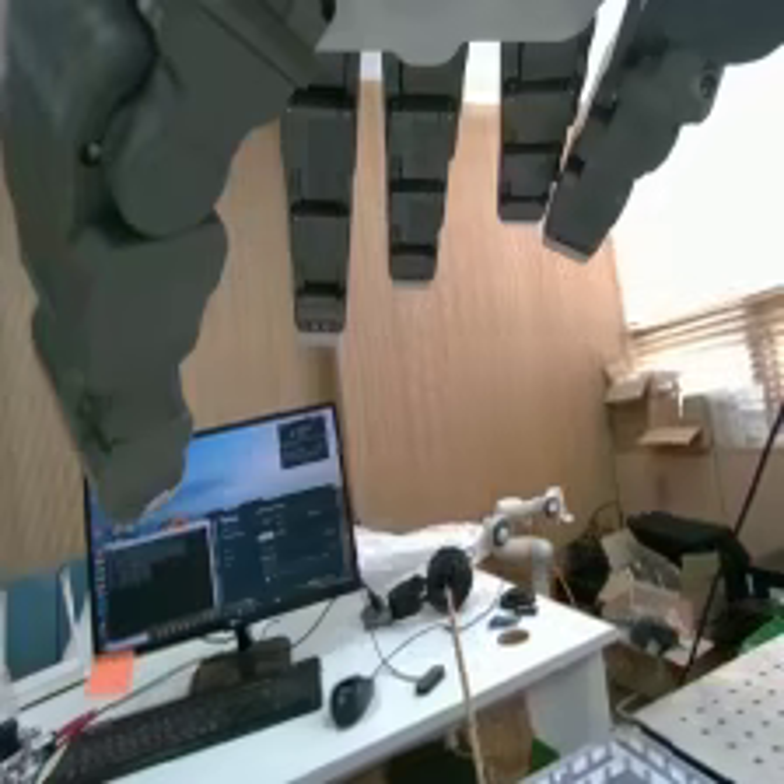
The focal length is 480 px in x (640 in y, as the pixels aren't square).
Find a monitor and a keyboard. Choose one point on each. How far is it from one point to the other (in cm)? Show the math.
Monitor: pixel (229, 526), depth ≈ 103.8 cm
Keyboard: pixel (194, 719), depth ≈ 83.7 cm
Difference in the image plane ≈ 21.3 cm
Depth difference = 103.8 - 83.7 = 20.1 cm
Straight-line distance = sqrt(difference in the image plane^2 + depth difference^2) = sqrt(21.3^2 + 20.1^2) = 29.3 cm
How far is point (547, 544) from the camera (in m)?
2.777
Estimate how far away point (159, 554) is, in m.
1.004
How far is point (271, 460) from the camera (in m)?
1.077
